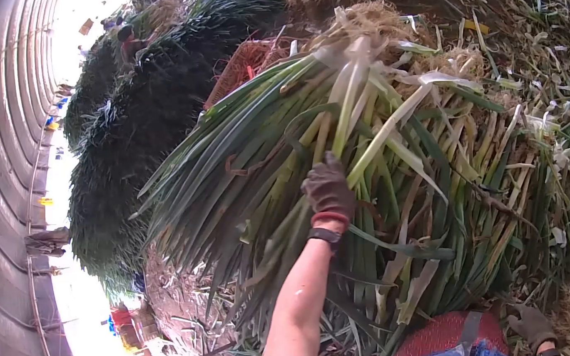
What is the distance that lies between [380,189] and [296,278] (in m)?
0.326

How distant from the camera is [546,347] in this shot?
0.203 m

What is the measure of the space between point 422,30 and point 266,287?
0.985 m

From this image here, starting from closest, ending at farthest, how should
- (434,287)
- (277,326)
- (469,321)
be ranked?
(277,326)
(469,321)
(434,287)

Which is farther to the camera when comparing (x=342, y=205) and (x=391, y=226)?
(x=391, y=226)

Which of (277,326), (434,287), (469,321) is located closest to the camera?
(277,326)

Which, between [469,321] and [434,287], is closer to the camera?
[469,321]

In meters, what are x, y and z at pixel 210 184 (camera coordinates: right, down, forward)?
(-0.197, 0.013, 0.657)

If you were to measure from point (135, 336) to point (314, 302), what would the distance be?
8.526 ft

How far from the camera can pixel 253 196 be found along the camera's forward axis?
0.662m

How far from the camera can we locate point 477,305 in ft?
1.951

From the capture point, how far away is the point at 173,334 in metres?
2.025

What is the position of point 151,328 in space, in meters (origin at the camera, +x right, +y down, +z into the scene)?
(-1.546, 1.498, 2.144)

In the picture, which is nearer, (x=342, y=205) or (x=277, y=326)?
(x=277, y=326)

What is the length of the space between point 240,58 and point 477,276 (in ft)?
5.630

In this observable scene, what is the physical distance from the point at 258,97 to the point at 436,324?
0.747m

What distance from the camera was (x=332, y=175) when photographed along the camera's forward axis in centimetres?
49.9

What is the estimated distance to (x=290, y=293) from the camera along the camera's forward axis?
1.143ft

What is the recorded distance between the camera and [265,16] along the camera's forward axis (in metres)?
1.810

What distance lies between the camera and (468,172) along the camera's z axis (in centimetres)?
58.0

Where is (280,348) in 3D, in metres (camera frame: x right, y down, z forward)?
(-0.016, 0.207, 0.268)

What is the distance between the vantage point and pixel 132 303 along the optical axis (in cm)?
260.4

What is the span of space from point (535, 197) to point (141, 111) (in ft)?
7.667
